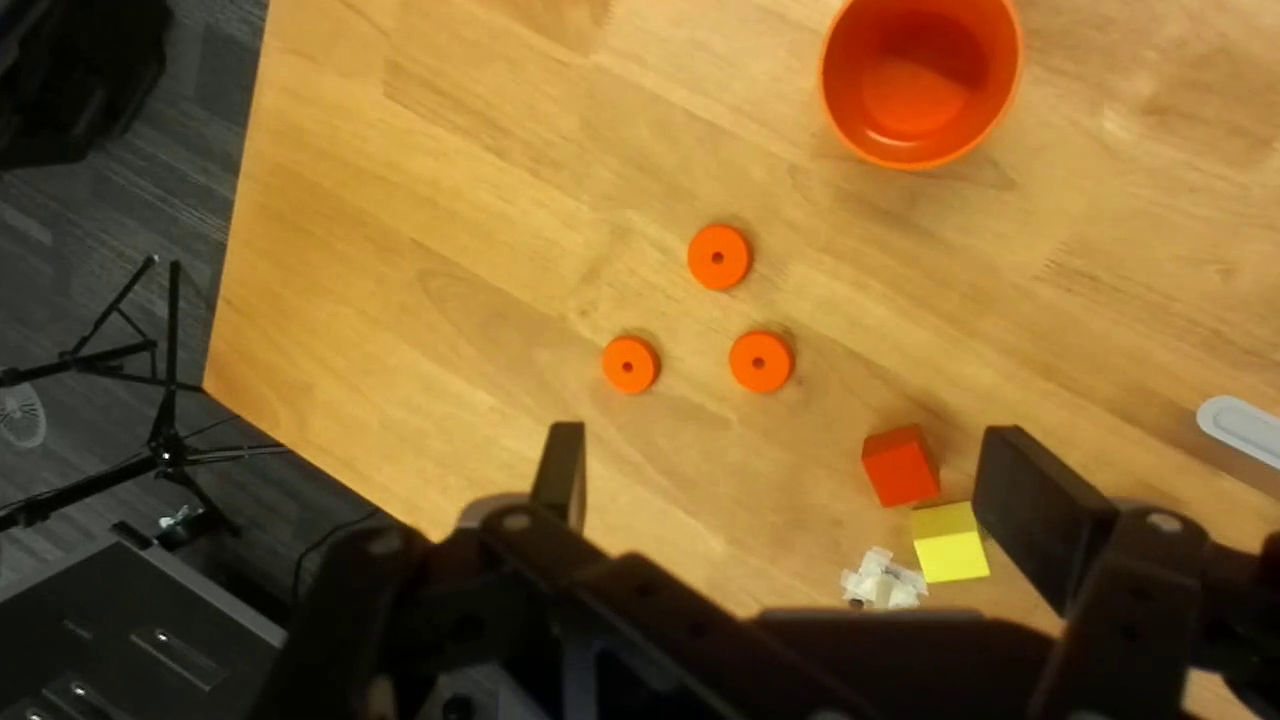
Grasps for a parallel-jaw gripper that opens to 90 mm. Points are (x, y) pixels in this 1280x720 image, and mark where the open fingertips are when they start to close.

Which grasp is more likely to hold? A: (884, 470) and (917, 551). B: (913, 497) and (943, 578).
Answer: B

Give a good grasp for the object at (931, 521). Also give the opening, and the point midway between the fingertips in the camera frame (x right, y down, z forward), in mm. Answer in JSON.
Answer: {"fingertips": [[900, 544], [1001, 524]], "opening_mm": 57, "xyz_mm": [176, 98, 423]}

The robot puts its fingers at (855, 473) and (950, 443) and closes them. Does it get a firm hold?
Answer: Yes

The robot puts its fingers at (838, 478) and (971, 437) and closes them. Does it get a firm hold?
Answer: Yes

